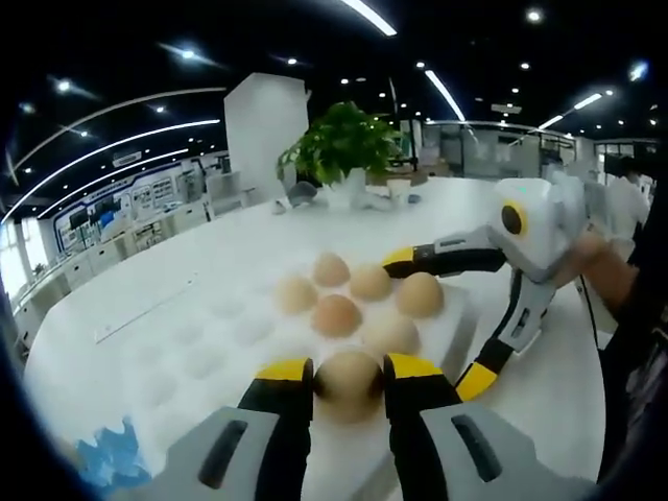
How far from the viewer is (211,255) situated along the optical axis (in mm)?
454

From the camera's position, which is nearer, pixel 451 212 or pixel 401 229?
pixel 401 229

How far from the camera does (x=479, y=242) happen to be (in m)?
0.19

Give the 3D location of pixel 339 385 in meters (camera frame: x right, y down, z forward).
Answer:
(-0.002, 0.061, 0.090)

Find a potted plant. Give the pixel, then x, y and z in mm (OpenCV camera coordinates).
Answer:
(339, 141), at (-9, -301, 537)

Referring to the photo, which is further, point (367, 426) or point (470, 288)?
point (470, 288)

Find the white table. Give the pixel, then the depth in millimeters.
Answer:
(157, 261), 471 millimeters

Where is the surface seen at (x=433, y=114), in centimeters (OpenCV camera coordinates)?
(221.7, -342.6, 429.9)

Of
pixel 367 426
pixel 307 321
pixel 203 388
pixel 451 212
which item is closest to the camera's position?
pixel 367 426

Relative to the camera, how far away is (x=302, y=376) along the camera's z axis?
8.5cm

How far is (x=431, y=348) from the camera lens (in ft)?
0.45

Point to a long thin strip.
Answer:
(146, 312)

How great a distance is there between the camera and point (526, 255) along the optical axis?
127 millimetres

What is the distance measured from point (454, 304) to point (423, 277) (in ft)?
0.13

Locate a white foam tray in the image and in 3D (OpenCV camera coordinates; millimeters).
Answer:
[451, 332], at (83, 60, 147)

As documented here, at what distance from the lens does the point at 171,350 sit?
0.476 feet

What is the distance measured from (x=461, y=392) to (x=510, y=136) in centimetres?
606.9

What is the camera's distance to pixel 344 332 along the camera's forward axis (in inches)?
6.29

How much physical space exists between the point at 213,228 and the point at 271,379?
801 millimetres

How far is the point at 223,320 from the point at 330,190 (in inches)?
22.25

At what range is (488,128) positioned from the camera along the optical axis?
3.88 m
